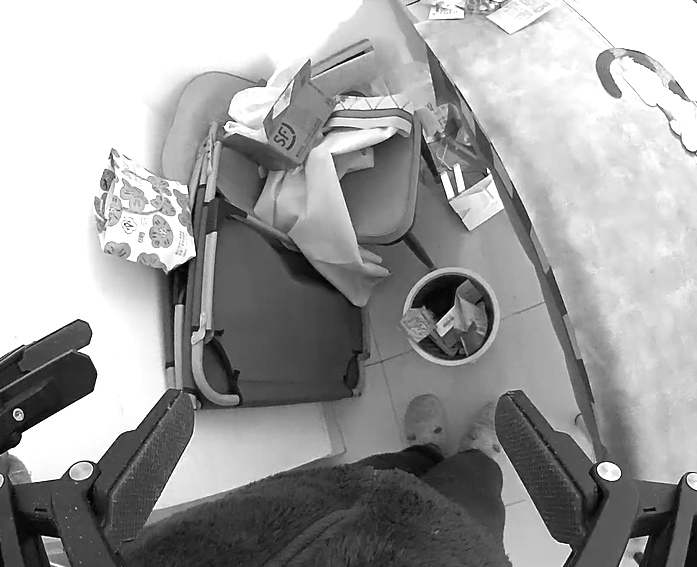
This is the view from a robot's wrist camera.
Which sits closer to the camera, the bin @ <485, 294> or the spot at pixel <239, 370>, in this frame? spot at pixel <239, 370>
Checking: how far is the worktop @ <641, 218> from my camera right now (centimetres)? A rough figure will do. 36
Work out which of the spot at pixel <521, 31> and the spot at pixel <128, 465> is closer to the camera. spot at pixel <128, 465>
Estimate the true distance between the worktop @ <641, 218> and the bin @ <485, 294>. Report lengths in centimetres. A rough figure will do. 55
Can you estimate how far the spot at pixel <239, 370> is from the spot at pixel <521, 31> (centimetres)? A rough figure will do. 86
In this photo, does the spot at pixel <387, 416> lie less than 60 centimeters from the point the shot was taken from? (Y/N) N
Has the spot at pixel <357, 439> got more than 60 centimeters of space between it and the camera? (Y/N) Y
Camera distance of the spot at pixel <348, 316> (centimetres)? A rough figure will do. 118
